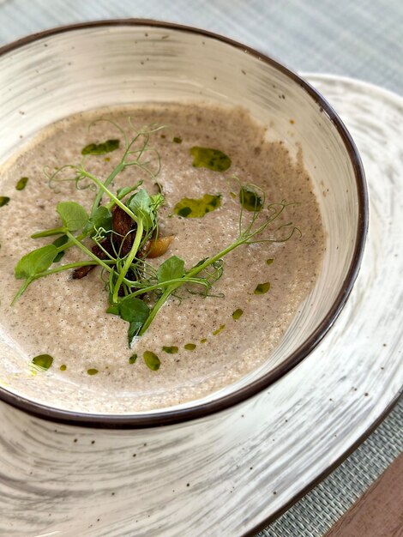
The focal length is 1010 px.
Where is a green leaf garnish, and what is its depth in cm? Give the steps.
Position in the image: (35, 262)
Edges: (15, 275), (57, 248)
Size in the image = sqrt((57 - 15)**2 + (275 - 248)**2) = 50 px
Real size ~ 1.8 cm
Distance from the camera = focal length * real size / size in the image = 1010 * 1.8 / 50 = 36.4 cm
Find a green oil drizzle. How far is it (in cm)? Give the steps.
Position in the image: (197, 206)
Edges: (174, 211), (220, 201)
Size in the image = sqrt((220 - 174)**2 + (211 - 201)**2) = 47 px
Real size ~ 1.9 cm
Distance from the camera = focal length * real size / size in the image = 1010 * 1.9 / 47 = 40.8 cm
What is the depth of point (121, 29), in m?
0.412
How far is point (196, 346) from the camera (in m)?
0.364
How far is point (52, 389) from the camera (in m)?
0.353
